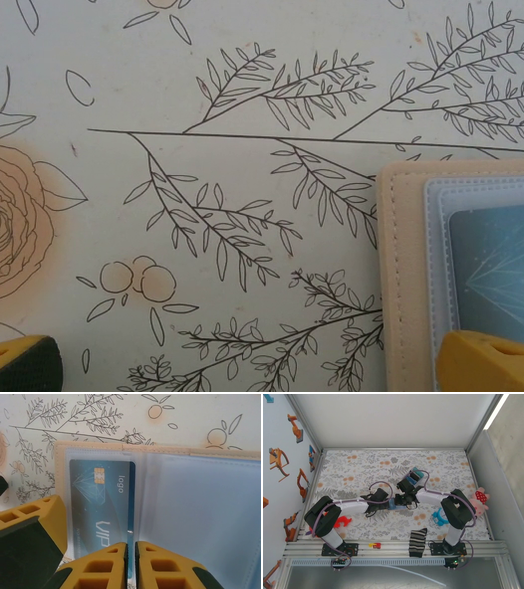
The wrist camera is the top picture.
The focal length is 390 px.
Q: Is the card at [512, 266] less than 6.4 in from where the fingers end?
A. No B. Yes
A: B
